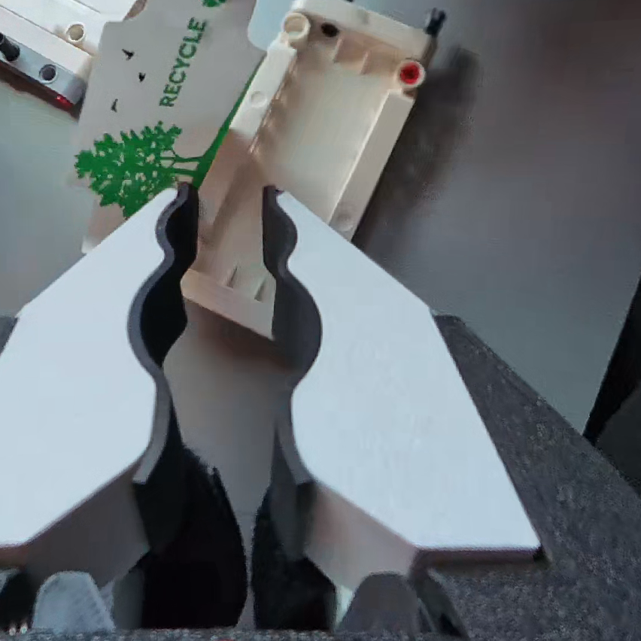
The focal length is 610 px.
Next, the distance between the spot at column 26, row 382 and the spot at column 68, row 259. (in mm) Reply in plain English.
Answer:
Measured in 3D, the distance from the spot at column 26, row 382 to the spot at column 68, row 259 is 103 millimeters.
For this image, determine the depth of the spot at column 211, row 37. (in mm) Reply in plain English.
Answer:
The distance between the camera and the spot at column 211, row 37 comes out to 118 millimeters.
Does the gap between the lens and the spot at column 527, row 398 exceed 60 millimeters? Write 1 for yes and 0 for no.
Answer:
1
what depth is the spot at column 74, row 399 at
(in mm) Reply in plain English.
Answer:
The distance between the camera and the spot at column 74, row 399 comes out to 78 millimeters.
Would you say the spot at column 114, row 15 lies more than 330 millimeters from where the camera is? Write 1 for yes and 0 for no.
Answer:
0
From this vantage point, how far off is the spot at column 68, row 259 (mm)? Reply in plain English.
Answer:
The distance between the camera and the spot at column 68, row 259 comes out to 172 millimeters.
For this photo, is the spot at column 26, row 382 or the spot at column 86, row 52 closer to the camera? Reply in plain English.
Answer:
Between the spot at column 26, row 382 and the spot at column 86, row 52, the one closer to the camera is the spot at column 26, row 382.
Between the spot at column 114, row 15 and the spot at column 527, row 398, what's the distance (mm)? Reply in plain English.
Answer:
distance from the spot at column 114, row 15 to the spot at column 527, row 398 is roughly 167 millimeters
